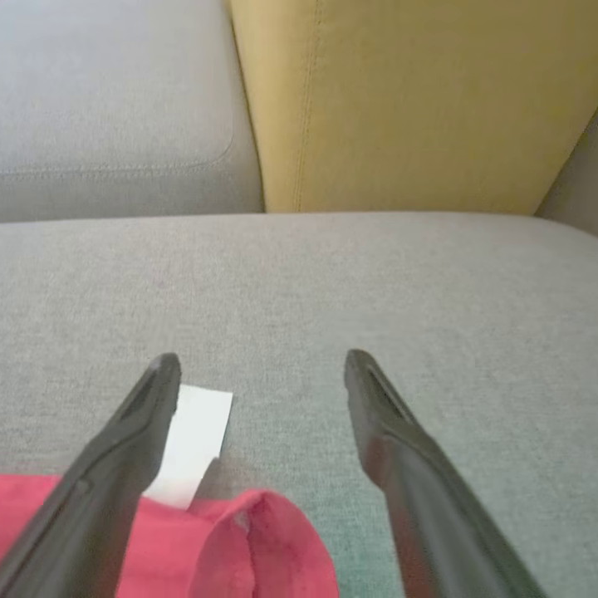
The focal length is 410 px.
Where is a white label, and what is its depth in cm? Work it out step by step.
Location: (202, 424)
Endpoints: (171, 506), (210, 389)
Apparent size = √((210 - 171)² + (506 - 389)²) = 123 px
Real size ≈ 5.5 cm
Depth = focal length × real size / apparent size = 410 × 5.5 / 123 = 18.3 cm
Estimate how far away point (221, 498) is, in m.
0.165
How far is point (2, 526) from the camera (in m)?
0.148
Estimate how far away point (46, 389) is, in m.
0.194
